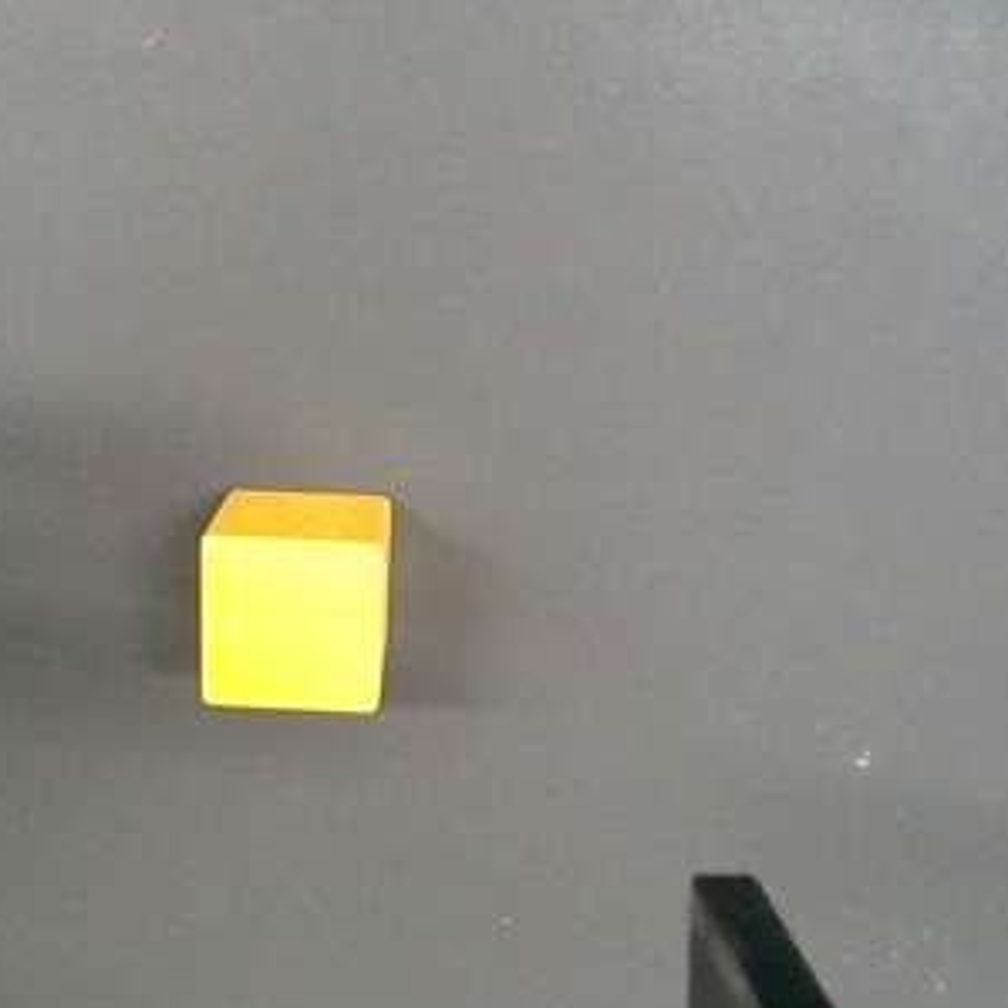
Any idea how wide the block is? 5.3 cm
